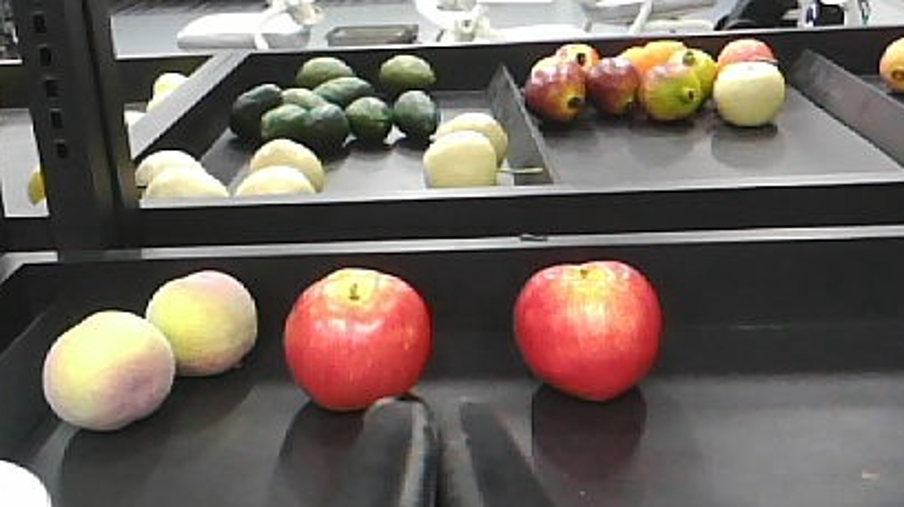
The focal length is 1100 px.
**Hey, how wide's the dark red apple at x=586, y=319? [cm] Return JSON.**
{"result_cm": 9.6}

